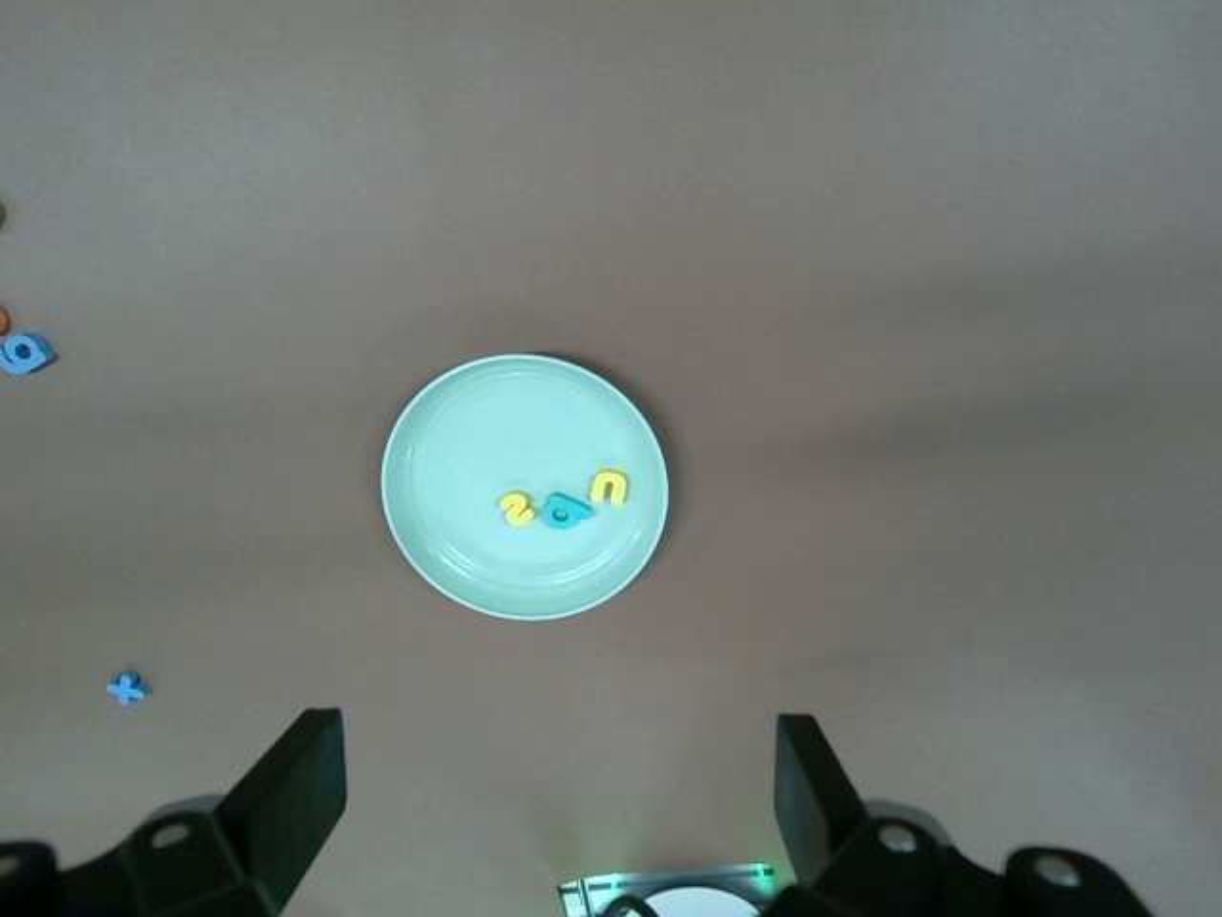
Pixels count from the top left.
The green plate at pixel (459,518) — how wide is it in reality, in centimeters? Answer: 20.0 centimeters.
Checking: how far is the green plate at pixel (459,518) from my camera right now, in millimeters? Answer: 543 millimeters.
